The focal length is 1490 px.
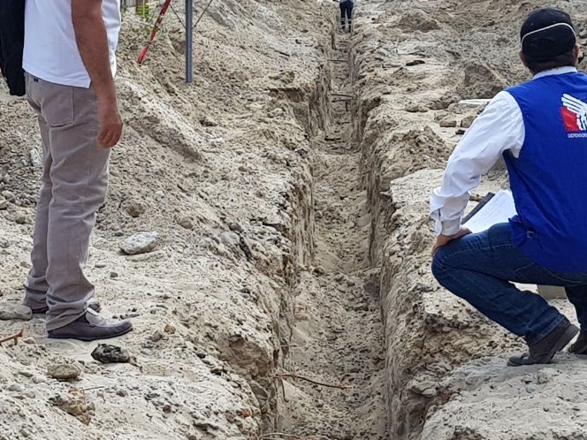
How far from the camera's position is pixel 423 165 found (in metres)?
11.2

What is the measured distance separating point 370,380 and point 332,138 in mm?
10875

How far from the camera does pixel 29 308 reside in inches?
244

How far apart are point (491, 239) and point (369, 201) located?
764 cm

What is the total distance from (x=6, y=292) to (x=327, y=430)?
1841mm

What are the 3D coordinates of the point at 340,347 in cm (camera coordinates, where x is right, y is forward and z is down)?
(29, 905, 78)

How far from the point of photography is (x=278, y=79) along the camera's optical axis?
17.4 metres

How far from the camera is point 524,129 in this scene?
212 inches

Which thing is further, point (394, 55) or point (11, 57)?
point (394, 55)

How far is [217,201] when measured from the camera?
9.70m

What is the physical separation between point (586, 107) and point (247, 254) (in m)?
3.48

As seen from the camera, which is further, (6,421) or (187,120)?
(187,120)

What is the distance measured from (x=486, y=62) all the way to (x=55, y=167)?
16.5 metres

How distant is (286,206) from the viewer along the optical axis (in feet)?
33.9

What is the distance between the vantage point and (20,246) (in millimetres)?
7626

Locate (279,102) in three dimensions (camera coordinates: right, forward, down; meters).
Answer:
(-0.14, 15.69, -1.24)

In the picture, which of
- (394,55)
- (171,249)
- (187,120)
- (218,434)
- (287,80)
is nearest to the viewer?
(218,434)

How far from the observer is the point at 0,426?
4397 millimetres

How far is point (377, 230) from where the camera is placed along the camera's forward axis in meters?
10.9

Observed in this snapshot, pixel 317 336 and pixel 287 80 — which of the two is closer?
pixel 317 336

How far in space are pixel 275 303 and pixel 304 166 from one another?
4.61m

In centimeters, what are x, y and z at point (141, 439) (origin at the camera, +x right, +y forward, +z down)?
(-50, 491, 72)

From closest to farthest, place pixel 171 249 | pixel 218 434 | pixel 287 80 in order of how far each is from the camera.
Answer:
pixel 218 434
pixel 171 249
pixel 287 80
